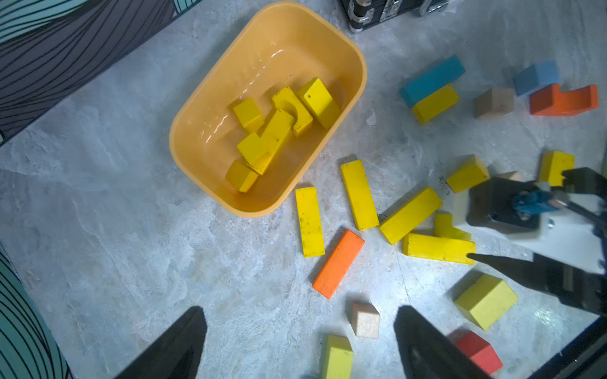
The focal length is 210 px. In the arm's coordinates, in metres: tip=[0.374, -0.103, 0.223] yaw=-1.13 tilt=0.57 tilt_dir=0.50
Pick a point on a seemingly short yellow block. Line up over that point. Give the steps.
Seemingly short yellow block: pixel (313, 242)
Spot straight below the gripper: (305, 246)
Gap right in the picture ≈ 0.010 m
Gap up in the picture ≈ 0.004 m
Picture right, in the arm's axes = (cos(yaw), sin(yaw)) = (cos(-1.13), sin(-1.13)) = (0.427, -0.904)
Picture up, in the arm's axes = (-sin(yaw), cos(yaw)) = (0.904, 0.427)
Move = gap right × picture right + gap up × picture up = 0.010 × (0.427, -0.904) + 0.004 × (0.904, 0.427) = (0.008, -0.007) m
Target = tip + move = (0.374, -0.103) + (0.008, -0.007) = (0.382, -0.110) m
Length of the move = √(0.008² + (-0.007)²) = 0.011 m
Already lined up (within 0.02 m)? 0.011 < 0.02, so yes
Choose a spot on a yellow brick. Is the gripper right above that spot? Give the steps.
Yellow brick: pixel (401, 223)
Spot straight below the gripper: (305, 246)
Gap right in the picture ≈ 0.131 m
Gap up in the picture ≈ 0.029 m
Picture right, in the arm's axes = (cos(yaw), sin(yaw)) = (cos(-1.13), sin(-1.13)) = (0.427, -0.904)
Picture up, in the arm's axes = (-sin(yaw), cos(yaw)) = (0.904, 0.427)
Move = gap right × picture right + gap up × picture up = 0.131 × (0.427, -0.904) + 0.029 × (0.904, 0.427) = (0.082, -0.106) m
Target = tip + move = (0.374, -0.103) + (0.082, -0.106) = (0.456, -0.209) m
Length of the move = √(0.082² + (-0.106)²) = 0.134 m
Lined up (within 0.02 m)? 0.134 ≥ 0.02, so no
